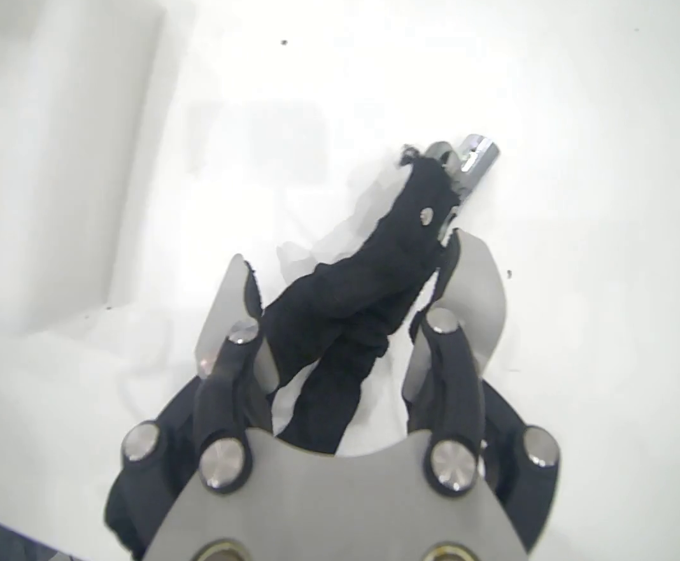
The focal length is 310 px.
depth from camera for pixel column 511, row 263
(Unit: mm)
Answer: ~157 millimetres.
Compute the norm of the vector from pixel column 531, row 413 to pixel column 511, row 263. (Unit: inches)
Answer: ~3.5 inches.
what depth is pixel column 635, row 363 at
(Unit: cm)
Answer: ~16.8 centimetres.
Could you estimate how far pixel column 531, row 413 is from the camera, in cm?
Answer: ~17.3 centimetres.
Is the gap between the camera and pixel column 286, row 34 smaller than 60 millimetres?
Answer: No.
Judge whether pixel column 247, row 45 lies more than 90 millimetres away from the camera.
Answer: Yes.
